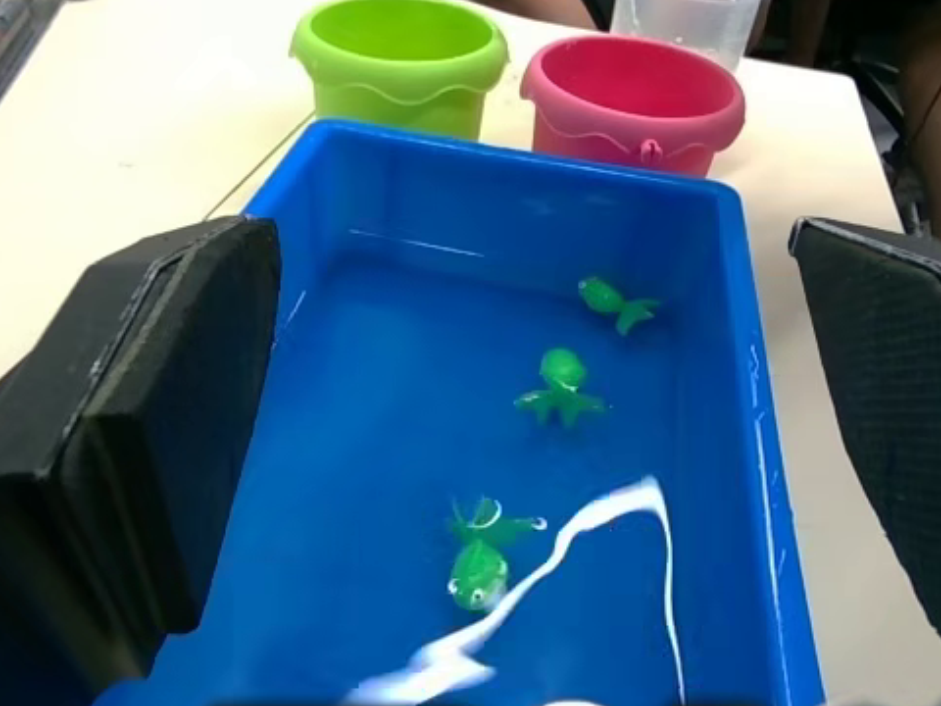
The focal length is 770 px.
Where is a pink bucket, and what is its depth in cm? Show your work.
Pixel: (677, 95)
Opposite edges: (522, 86), (743, 118)
Apparent size = sqrt((743 - 522)^2 + (118 - 86)^2) = 223 px
True size ≈ 10.8 cm
Depth = focal length * true size / apparent size = 770 * 10.8 / 223 = 37.3 cm
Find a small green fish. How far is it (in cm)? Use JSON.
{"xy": [477, 579], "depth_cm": 23.5}
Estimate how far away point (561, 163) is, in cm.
33.3
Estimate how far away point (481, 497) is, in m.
0.268
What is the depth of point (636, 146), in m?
0.354
